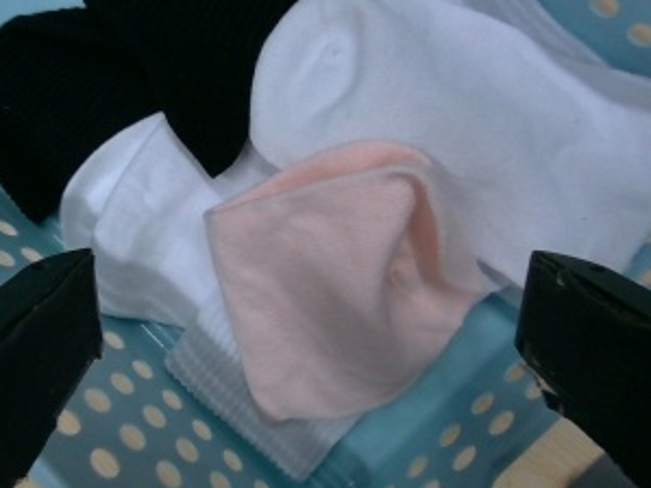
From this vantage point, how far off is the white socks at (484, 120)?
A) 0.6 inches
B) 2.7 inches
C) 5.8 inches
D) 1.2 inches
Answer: C
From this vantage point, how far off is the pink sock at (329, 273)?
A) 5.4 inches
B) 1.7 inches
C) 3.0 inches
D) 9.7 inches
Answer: A
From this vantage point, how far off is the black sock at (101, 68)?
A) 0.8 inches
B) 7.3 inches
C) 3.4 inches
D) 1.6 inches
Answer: B
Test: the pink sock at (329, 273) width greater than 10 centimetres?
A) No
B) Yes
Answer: A
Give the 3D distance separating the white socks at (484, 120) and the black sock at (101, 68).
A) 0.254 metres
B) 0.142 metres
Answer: B
